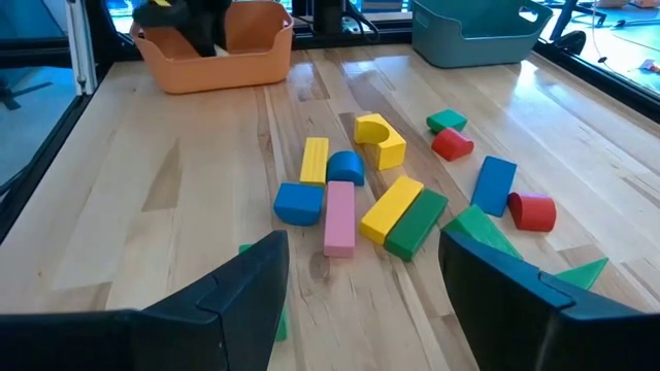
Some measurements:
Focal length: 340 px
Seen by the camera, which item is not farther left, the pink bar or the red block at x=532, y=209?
the red block
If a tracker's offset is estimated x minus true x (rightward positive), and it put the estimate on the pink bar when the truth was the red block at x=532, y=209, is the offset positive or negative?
negative
